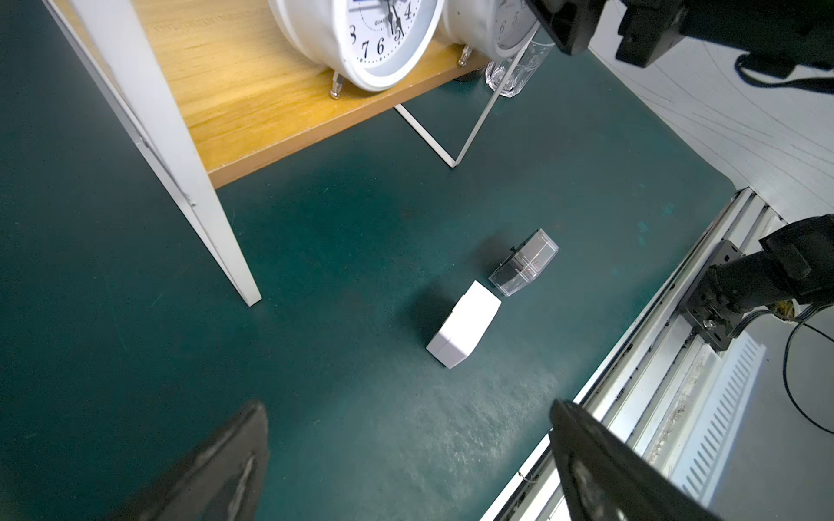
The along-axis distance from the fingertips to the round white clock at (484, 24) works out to 17 centimetres.
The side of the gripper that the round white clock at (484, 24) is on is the right.
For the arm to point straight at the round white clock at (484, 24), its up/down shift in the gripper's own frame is 13 centimetres up.
